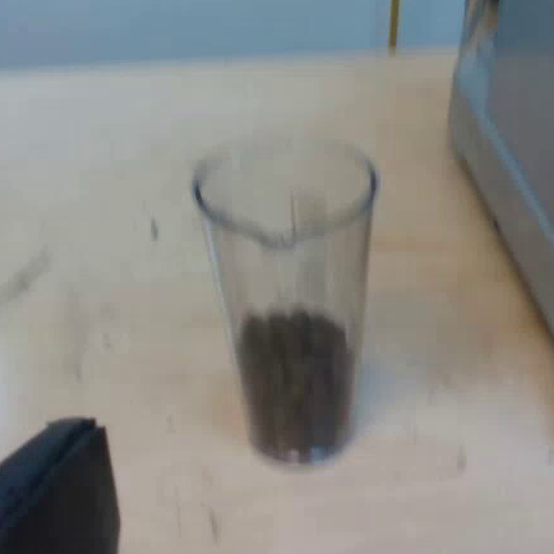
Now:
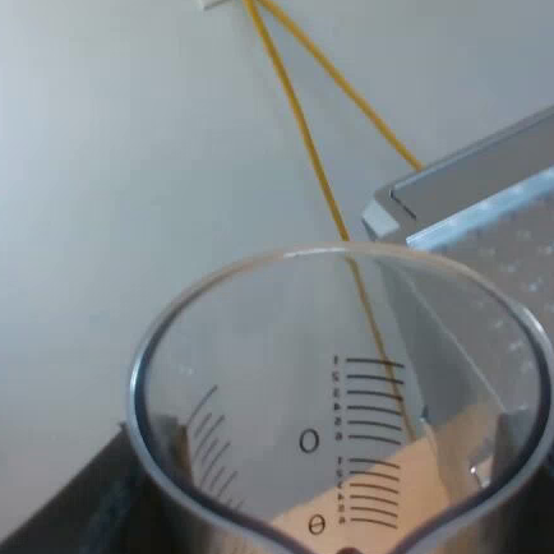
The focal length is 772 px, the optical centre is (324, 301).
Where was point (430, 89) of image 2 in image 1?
out of view
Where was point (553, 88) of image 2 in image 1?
out of view
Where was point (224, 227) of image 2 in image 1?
out of view
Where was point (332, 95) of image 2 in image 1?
out of view
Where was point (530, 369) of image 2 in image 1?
moved
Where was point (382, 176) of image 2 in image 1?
out of view
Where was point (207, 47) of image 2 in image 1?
out of view
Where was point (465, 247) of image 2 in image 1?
out of view
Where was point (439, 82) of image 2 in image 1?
out of view
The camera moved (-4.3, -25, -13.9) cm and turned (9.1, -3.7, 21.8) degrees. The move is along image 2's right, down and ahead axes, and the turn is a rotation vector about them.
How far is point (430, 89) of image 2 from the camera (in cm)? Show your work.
Same point in image 1: out of view, so can't triangulate
Depth by eye ~ 105.3 cm
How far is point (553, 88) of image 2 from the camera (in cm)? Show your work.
Same point in image 1: out of view, so can't triangulate
Depth by eye ~ 109.1 cm
